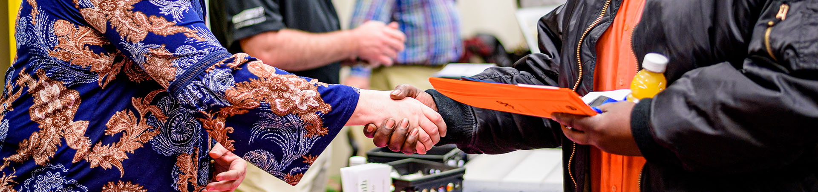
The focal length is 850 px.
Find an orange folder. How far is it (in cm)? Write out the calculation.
Position in the image: (514, 97)
Edge pixels: (432, 85), (595, 112)
Size in pixels = sqrt((595 - 432)^2 + (112 - 85)^2) = 165 px
True size: about 26.8 cm
Distance from the camera = focal length * true size / size in pixels = 850 * 26.8 / 165 = 138.1 cm
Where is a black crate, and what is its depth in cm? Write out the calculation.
Position in the image: (429, 155)
Edge pixels: (367, 155), (465, 156)
Size in pixels = sqrt((465 - 367)^2 + (156 - 155)^2) = 98 px
True size: about 26.2 cm
Distance from the camera = focal length * true size / size in pixels = 850 * 26.2 / 98 = 227.2 cm
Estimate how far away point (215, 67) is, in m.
1.546
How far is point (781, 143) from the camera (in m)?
1.282
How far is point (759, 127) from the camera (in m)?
1.277
